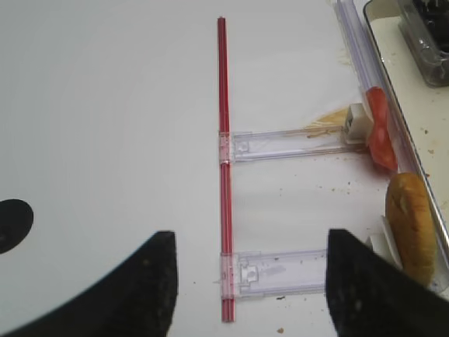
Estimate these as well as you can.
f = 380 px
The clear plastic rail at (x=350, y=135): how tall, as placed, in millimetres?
44mm.

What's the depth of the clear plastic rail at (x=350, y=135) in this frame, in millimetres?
385mm.

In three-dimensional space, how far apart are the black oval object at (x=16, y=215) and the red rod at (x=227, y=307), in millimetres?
234mm.

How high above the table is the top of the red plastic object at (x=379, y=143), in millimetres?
50mm.

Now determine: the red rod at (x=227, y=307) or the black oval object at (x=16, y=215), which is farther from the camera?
The black oval object.

